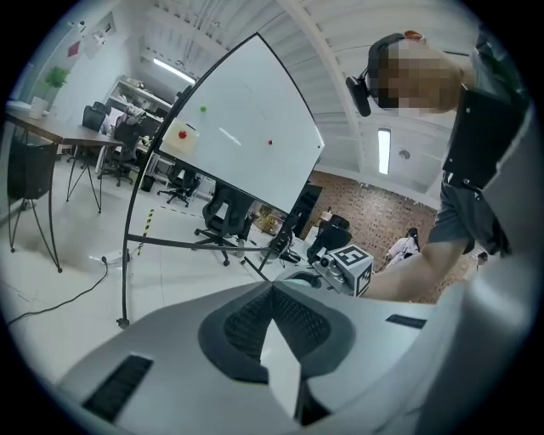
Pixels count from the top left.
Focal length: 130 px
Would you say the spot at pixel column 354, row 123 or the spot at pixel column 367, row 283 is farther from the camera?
The spot at pixel column 354, row 123.
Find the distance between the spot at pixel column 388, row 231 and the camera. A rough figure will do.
2.9 metres.
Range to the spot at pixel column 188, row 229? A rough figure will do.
1.9 metres.
